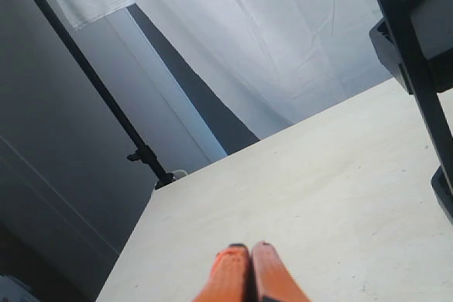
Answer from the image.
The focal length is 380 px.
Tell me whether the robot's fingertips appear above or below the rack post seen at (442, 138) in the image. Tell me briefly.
The robot's fingertips appear below the rack post seen at (442, 138) in the image.
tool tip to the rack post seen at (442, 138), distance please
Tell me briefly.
The distance from the fingertips to the rack post seen at (442, 138) is 18.4 cm.
